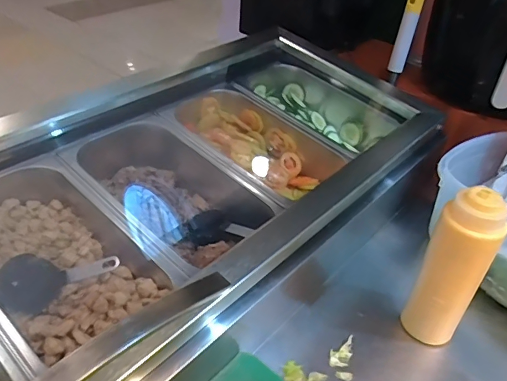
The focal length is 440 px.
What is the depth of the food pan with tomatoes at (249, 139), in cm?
75.3
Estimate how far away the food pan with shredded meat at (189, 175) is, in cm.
64.5
